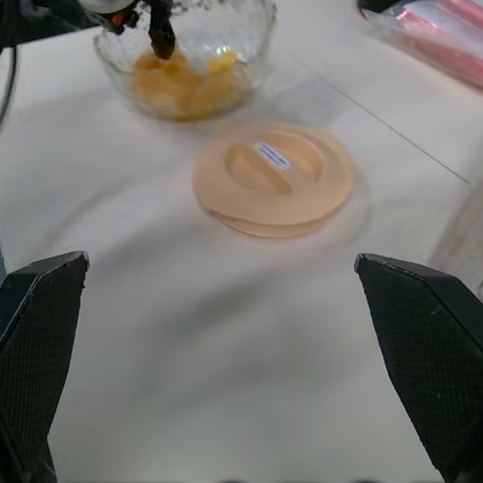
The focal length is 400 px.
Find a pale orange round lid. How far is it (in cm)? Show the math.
Pixel: (272, 180)
Edge pixels: (193, 175), (351, 185)
Apparent size = √((351 - 193)² + (185 - 175)²) = 158 px
Actual size ≈ 12.7 cm
Distance = focal length · actual size / apparent size = 400 · 12.7 / 158 = 32.2 cm
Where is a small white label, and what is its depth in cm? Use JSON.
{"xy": [276, 160], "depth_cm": 32.8}
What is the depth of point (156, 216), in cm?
32.5
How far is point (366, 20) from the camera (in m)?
0.545
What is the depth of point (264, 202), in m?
0.306
